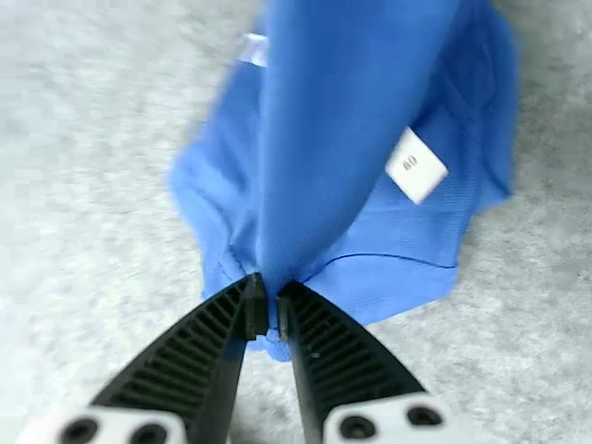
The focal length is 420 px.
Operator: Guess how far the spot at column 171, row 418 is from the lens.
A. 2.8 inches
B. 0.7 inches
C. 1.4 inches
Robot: A
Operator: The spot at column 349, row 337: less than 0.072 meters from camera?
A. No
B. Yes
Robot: A
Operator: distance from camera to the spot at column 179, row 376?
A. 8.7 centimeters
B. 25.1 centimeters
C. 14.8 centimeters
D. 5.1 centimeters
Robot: A
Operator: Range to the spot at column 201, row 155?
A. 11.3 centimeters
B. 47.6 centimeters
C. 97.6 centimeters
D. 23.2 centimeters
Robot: D
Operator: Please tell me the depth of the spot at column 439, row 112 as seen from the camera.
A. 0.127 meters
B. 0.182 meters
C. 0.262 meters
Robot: B
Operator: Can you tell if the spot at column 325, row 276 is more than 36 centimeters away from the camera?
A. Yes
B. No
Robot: B
